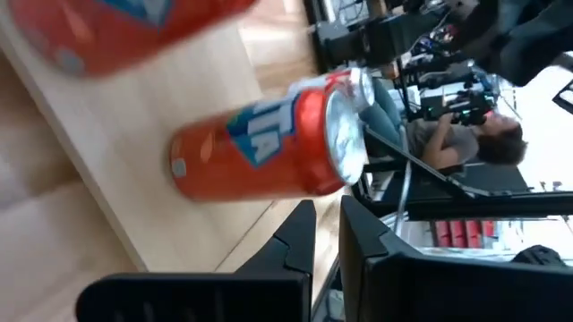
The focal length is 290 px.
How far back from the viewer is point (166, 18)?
113 millimetres

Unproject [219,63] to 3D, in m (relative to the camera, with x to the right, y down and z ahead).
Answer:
(-0.064, -0.093, 0.271)

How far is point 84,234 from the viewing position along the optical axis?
0.640 feet

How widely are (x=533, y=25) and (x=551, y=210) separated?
0.461m

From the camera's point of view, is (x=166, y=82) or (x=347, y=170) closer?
(x=347, y=170)

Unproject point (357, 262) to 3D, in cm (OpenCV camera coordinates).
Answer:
(1.9, 2.7, 8.0)

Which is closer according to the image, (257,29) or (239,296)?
(239,296)

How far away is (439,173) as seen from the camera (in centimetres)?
59.2

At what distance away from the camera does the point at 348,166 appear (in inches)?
6.52

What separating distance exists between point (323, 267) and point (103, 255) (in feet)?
1.212

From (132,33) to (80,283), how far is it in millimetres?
166

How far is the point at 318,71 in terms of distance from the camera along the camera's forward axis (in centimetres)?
59.0

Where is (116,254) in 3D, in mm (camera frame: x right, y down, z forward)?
(-126, 67, 211)

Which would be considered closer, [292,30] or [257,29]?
[257,29]

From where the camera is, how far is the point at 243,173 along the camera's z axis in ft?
0.570

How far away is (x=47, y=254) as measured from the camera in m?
0.177

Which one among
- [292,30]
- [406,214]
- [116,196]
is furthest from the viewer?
[406,214]

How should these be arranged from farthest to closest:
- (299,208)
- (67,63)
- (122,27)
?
(67,63) > (122,27) > (299,208)

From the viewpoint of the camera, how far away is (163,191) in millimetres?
202

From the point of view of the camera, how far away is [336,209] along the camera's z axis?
1.893 ft

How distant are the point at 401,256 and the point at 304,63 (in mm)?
521

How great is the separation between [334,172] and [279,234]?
0.282 ft

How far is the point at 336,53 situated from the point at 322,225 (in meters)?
0.340
